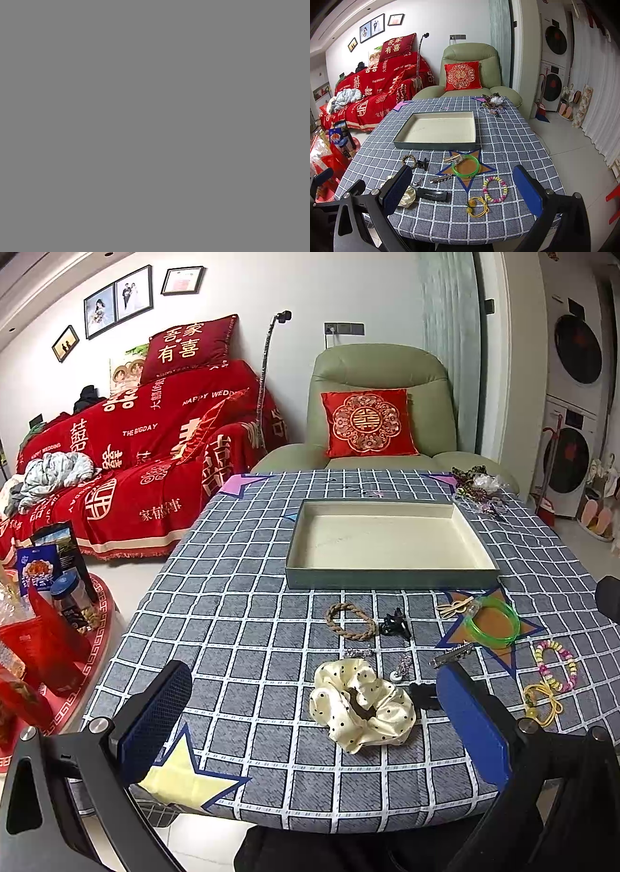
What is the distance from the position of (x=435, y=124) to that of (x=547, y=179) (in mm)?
478

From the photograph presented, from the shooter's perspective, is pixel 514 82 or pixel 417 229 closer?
pixel 417 229

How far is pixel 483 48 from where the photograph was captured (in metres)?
1.260

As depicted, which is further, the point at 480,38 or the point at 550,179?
the point at 480,38

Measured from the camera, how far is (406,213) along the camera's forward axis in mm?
216

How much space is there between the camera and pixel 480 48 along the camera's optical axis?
1.262 meters

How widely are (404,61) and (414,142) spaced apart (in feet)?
5.675

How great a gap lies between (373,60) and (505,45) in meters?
2.239

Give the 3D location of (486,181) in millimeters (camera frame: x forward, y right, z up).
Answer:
(286, 62, -125)

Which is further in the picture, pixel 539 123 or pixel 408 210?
pixel 539 123

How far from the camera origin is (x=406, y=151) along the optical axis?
0.383 meters

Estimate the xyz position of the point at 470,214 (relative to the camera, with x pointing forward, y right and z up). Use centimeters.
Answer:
(21.8, 1.9, -18.2)

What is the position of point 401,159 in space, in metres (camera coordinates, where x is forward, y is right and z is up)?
(0.358, -0.202, -0.091)

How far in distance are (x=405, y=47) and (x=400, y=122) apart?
1.622m

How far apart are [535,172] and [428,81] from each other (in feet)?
5.956

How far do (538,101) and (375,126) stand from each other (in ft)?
7.884

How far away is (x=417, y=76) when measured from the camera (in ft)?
3.707

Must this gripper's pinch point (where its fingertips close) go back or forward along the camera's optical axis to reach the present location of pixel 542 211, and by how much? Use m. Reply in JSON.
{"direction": "back", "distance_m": 0.081}

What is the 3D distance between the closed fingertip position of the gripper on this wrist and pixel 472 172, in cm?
18.6

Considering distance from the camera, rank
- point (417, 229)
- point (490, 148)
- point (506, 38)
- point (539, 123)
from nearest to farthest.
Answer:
1. point (417, 229)
2. point (490, 148)
3. point (506, 38)
4. point (539, 123)

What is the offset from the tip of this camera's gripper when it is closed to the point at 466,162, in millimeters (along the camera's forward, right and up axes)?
(218, 12, -52)

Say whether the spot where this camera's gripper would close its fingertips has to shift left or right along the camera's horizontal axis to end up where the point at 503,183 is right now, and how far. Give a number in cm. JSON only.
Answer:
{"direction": "right", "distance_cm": 10.7}

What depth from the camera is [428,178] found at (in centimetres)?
30.3

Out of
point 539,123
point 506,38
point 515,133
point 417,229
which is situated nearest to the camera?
point 417,229

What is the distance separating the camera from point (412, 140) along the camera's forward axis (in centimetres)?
42.9

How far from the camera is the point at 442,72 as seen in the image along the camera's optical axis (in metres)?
1.405

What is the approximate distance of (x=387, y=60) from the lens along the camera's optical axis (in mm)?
1427
